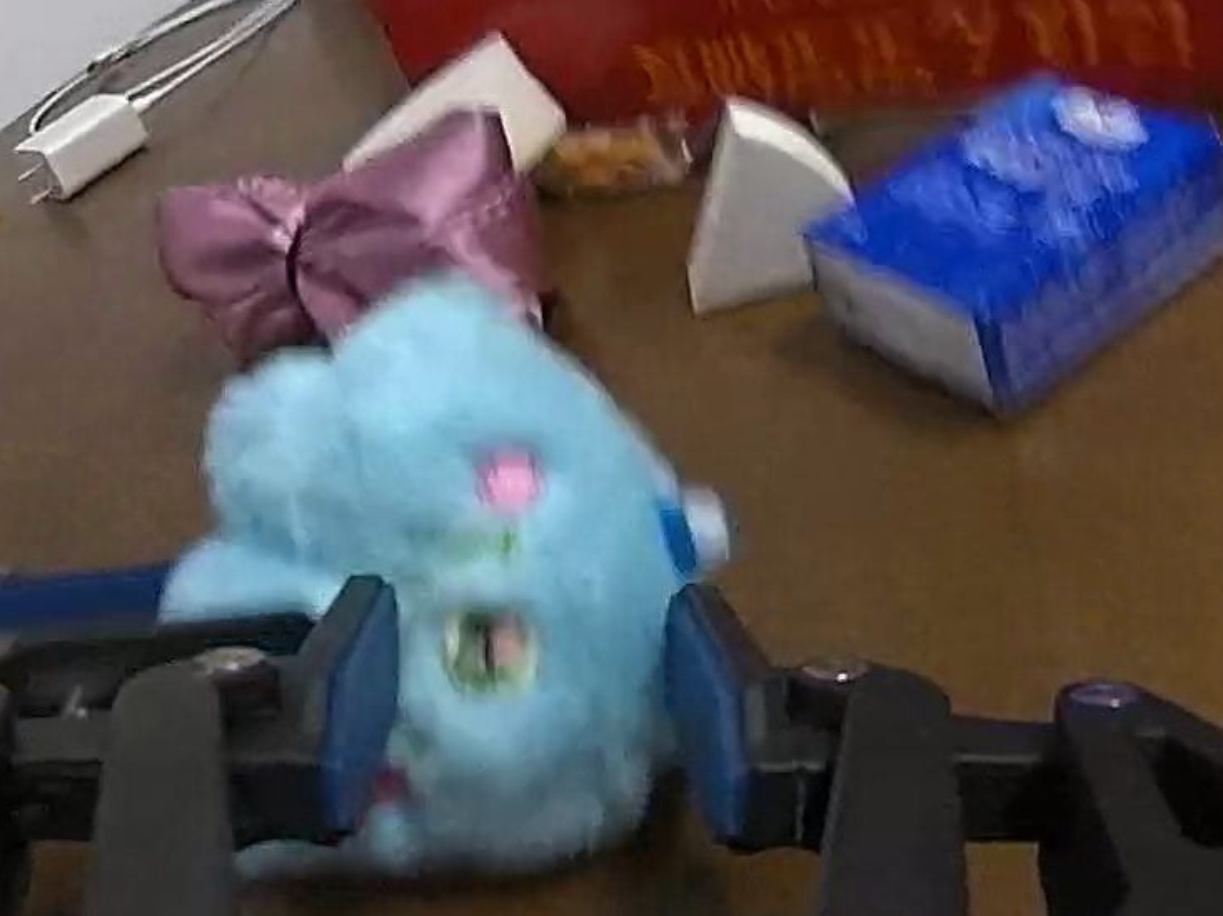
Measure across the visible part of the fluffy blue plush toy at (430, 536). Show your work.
Real size: about 7.9 cm
Opposite edges: (338, 341), (579, 854)
Size in the image = sqrt((579 - 338)^2 + (854 - 341)^2) = 567 px
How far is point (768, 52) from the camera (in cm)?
31.4
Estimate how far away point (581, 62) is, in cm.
34.5
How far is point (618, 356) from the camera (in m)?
0.28
